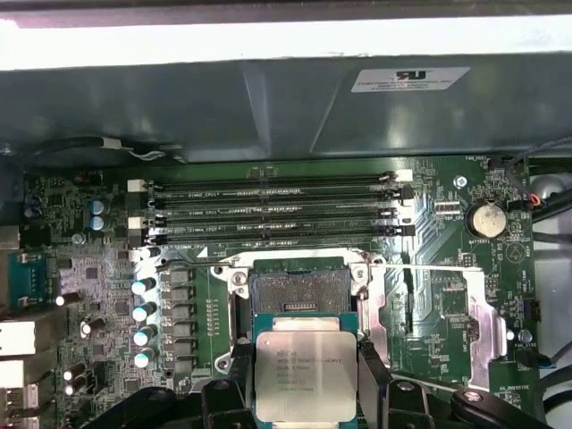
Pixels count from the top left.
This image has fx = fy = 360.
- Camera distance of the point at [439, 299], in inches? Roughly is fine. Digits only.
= 8
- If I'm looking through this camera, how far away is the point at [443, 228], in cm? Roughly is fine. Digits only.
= 21
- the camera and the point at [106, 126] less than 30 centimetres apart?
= yes
